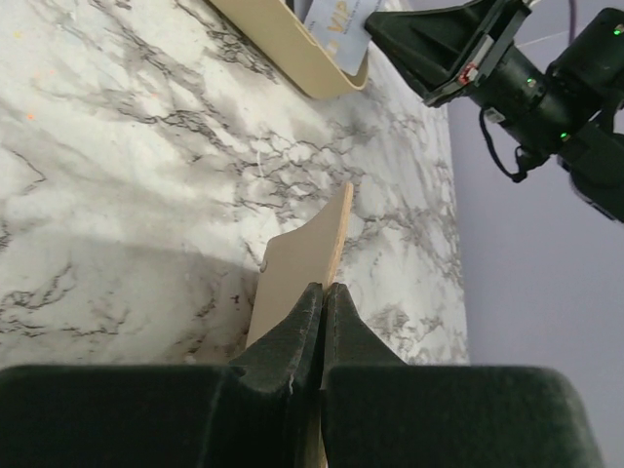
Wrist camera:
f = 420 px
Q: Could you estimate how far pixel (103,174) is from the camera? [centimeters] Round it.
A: About 20 cm
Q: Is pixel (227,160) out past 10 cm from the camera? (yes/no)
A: Yes
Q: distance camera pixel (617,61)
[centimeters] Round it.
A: About 33 cm
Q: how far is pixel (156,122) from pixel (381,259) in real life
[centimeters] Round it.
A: About 28 cm
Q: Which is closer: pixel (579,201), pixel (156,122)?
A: Pixel (156,122)
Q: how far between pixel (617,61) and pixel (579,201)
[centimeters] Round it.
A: About 43 cm
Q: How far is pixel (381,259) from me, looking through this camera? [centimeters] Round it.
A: About 45 cm
